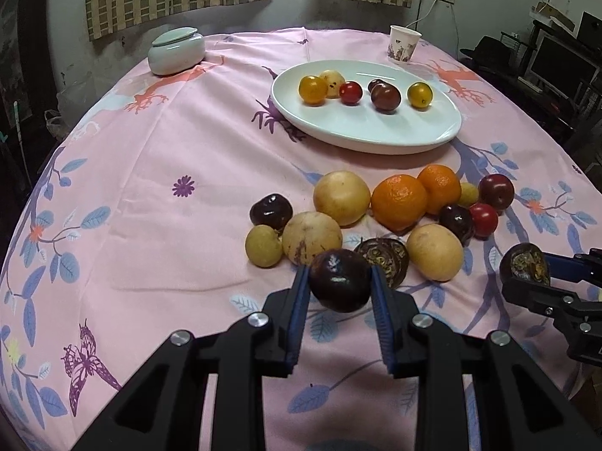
Is a leftward sweep from the image centre the one that risks meeting the paper cup?
a) no
b) yes
a
Suppose the paper cup gets bumped rightward in the photo. Does that move it toward the centre?
a) yes
b) no
b
If the photo is cropped starting at the upper edge, would the dark passion fruit at pixel (x=340, y=275) be removed before the paper cup?
a) no
b) yes
a
